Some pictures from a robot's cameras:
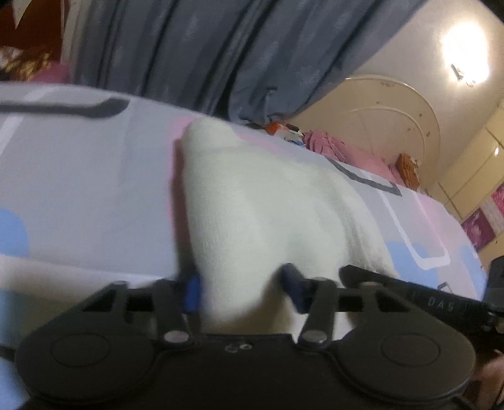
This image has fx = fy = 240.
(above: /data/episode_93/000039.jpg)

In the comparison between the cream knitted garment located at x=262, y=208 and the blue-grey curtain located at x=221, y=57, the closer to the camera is the cream knitted garment.
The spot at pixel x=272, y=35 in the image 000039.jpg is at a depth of 79.0cm.
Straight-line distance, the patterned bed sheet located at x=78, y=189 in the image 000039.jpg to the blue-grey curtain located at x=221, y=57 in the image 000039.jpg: 101.5cm.
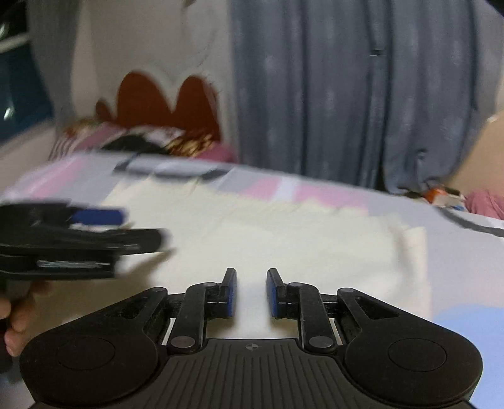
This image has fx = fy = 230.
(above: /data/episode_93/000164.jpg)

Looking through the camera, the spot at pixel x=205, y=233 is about 23.8cm away.
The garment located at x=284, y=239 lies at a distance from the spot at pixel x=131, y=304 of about 16.7cm.
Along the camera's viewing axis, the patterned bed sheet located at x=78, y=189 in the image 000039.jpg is 14.8cm out.
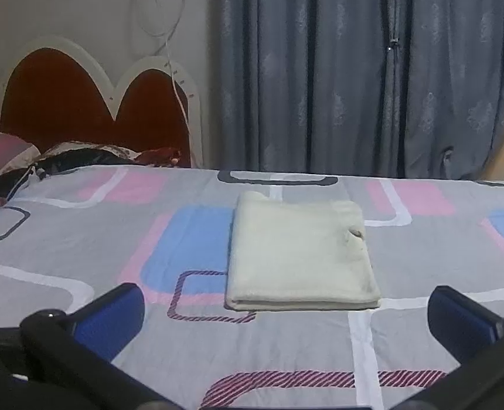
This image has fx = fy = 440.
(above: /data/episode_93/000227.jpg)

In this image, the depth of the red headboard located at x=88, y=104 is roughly 177.0cm.
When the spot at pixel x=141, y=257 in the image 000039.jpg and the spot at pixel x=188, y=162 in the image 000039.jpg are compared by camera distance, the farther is the spot at pixel x=188, y=162 in the image 000039.jpg.
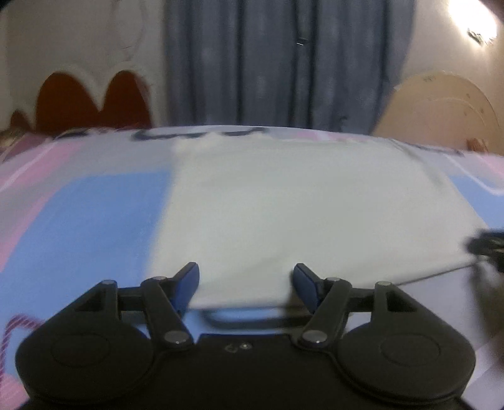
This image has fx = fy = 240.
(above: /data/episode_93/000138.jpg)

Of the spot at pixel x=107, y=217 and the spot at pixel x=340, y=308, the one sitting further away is the spot at pixel x=107, y=217.
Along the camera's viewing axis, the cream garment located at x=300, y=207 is 21.0cm out.
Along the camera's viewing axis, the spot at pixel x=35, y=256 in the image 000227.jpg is 54.0cm out.
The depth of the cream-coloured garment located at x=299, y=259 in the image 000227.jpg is 52.1cm.
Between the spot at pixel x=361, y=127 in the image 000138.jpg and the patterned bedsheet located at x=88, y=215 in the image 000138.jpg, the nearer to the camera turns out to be the patterned bedsheet located at x=88, y=215 in the image 000138.jpg.
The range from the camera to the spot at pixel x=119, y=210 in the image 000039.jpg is 15.8cm.
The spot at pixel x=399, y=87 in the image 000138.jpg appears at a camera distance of 103.0cm.
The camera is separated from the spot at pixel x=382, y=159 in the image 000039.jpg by 156.4cm.
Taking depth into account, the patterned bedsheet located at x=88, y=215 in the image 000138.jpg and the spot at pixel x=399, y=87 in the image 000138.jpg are 157.4cm apart.
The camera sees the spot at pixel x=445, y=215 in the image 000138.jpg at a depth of 20.6cm.
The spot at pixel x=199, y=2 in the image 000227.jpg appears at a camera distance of 164.9cm.
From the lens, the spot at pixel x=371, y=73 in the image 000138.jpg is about 96.8cm away.
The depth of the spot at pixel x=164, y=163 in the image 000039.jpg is 20.5cm.
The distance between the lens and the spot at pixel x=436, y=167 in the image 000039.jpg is 173.4cm.
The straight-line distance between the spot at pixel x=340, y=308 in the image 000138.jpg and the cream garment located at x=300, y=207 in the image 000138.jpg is 13.8cm.
